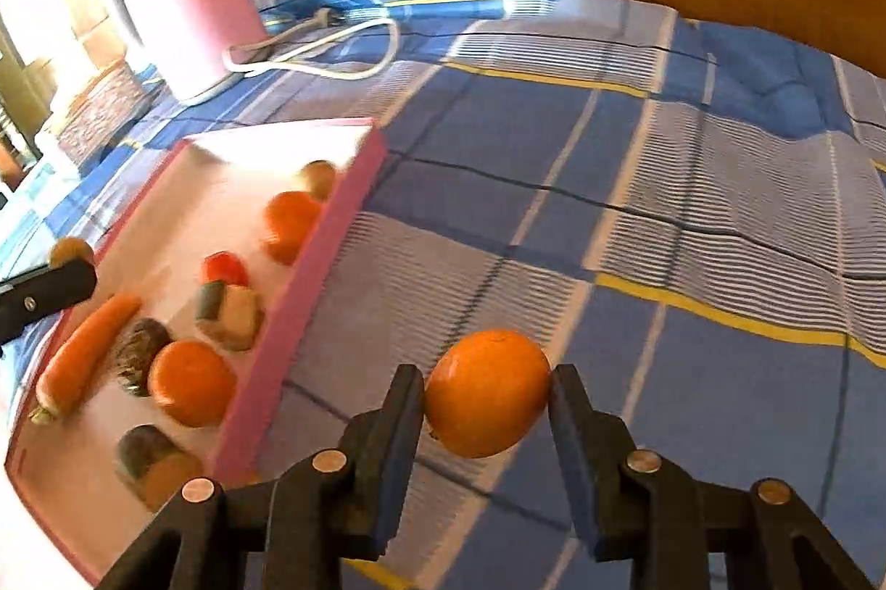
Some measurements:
1. How much jaw opening does the orange at (488, 387) require?
[A] 1.8 cm
[B] 3.1 cm
B
